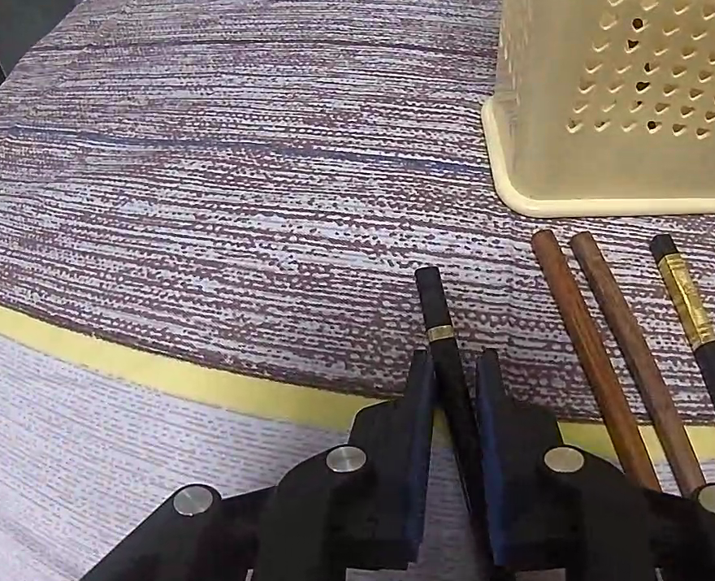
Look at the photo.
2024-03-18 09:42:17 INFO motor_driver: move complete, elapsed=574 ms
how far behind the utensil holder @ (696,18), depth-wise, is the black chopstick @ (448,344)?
The gap is 0.047 m.
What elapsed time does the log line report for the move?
The log line reports an elapsed time of 574 ms.
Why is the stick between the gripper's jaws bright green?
The stick between the jaws isn't green; it is black with a thin gold-colored band.
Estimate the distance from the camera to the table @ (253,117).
It's 0.191 m away.
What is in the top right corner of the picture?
It is a cream-colored plastic container with small holes in its side.
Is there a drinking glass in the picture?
No, there isn't.
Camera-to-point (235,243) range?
0.159 m.
